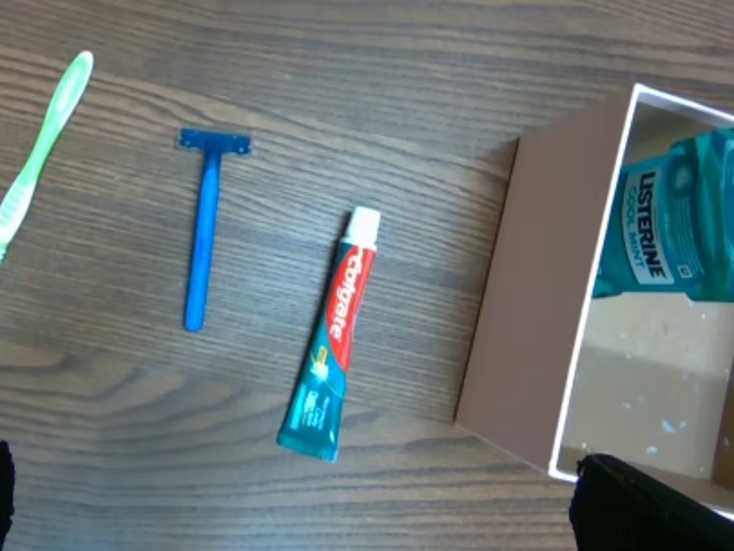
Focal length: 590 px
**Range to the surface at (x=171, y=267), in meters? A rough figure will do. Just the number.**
0.32

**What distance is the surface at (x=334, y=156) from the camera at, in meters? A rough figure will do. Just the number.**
0.35

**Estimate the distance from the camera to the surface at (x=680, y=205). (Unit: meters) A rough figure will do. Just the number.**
0.28

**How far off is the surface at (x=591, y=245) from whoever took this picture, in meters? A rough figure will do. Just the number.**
0.29

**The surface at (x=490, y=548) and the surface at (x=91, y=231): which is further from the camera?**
surface at (x=490, y=548)

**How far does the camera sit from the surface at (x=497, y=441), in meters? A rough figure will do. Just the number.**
0.32

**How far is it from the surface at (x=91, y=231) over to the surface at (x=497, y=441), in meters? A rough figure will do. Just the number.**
0.25

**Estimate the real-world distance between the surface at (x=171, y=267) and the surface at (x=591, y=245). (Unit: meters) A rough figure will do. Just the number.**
0.22

